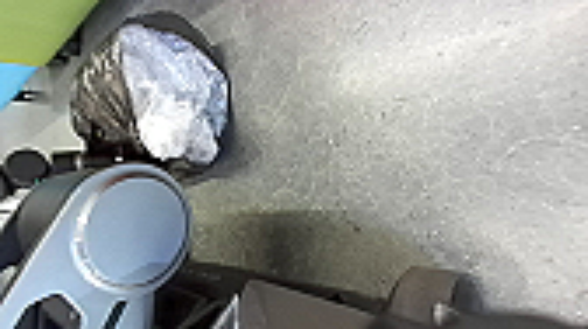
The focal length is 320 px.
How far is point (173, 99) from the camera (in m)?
0.50
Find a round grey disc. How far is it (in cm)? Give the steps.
Pixel: (134, 232)
Edge pixels: (93, 211), (177, 253)
Span in pixels = sqrt((177 - 93)**2 + (253 - 211)**2) = 94 px
Physical span ~ 9.1 cm
Depth = focal length * physical span / span in pixels = 320 * 9.1 / 94 = 31.0 cm
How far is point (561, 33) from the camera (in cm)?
31.0
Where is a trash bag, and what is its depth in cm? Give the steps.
Pixel: (148, 103)
Edge pixels: (77, 78), (227, 93)
Span in pixels = sqrt((227 - 77)**2 + (93 - 78)**2) = 151 px
Physical span ~ 24.8 cm
Depth = focal length * physical span / span in pixels = 320 * 24.8 / 151 = 52.6 cm
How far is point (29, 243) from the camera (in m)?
0.29
